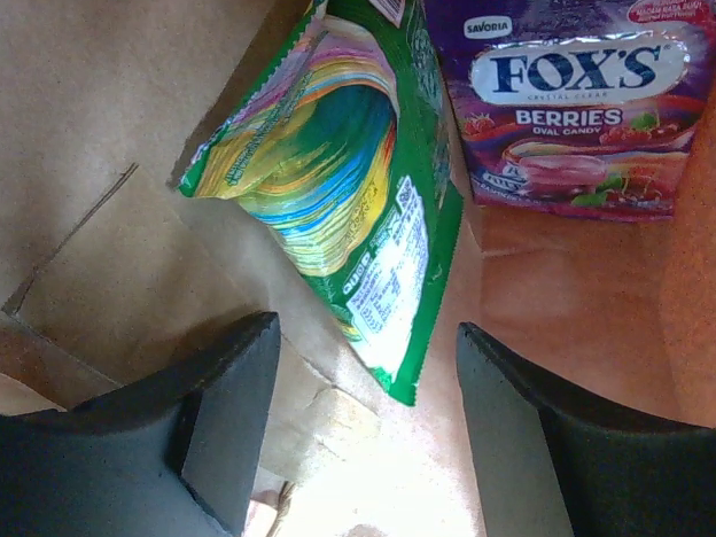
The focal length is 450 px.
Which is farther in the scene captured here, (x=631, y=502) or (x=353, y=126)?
(x=353, y=126)

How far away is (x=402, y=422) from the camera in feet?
0.76

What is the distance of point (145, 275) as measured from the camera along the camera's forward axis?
0.11m

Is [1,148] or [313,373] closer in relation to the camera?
[1,148]

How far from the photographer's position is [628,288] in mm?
284

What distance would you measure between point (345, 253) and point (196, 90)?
0.198ft

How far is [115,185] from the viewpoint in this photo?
0.10m

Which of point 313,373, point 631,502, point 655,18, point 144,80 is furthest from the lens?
point 655,18

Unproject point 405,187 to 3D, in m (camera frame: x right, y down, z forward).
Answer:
(0.018, -0.030, 0.166)

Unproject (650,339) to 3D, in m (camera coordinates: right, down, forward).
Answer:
(0.174, 0.042, 0.260)

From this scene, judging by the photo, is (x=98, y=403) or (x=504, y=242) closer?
(x=98, y=403)

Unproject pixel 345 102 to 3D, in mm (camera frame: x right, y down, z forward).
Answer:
(-3, -45, 122)

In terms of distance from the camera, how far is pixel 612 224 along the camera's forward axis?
31.3 centimetres

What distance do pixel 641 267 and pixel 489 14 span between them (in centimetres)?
18.7

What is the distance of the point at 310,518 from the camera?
0.17 m

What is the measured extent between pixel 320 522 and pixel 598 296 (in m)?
0.22

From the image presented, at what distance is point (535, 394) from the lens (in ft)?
0.28

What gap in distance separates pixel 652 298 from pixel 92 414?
12.03 inches

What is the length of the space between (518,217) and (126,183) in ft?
0.96

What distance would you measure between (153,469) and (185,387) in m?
0.02

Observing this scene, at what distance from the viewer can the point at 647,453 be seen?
4.7 centimetres

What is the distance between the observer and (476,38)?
0.764ft

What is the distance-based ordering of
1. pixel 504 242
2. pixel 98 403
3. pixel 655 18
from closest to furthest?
pixel 98 403, pixel 655 18, pixel 504 242
